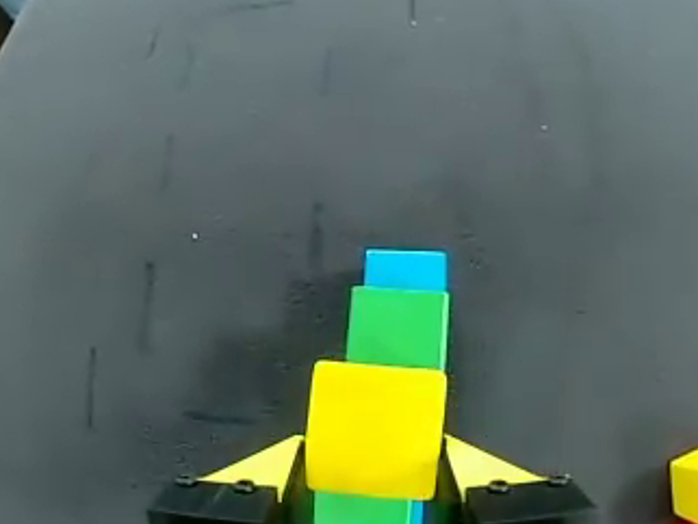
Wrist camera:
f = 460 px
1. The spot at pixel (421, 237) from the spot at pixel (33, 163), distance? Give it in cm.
24.9 cm
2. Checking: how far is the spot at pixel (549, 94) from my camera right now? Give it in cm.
21.5 cm
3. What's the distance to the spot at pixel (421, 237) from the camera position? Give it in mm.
204 mm
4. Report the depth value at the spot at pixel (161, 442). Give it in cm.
19.4 cm
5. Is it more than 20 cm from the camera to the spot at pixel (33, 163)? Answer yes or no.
yes
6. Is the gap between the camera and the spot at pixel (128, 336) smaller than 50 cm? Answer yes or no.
yes
